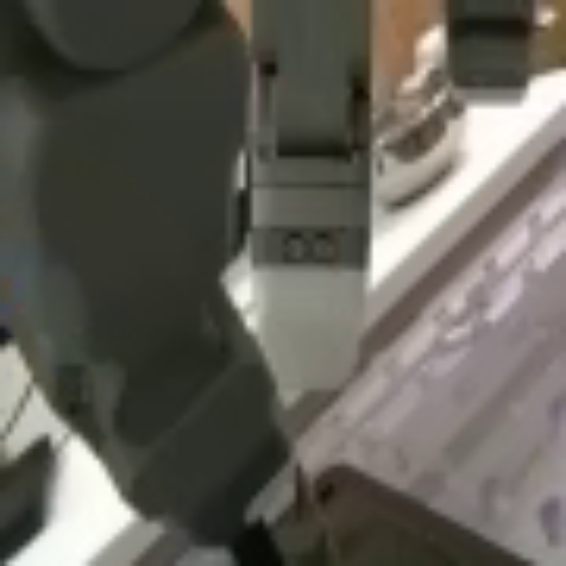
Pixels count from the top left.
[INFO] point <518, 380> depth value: 24 centimetres
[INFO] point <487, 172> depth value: 67 centimetres
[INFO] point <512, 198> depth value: 69 centimetres
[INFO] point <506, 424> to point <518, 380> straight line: 2 centimetres
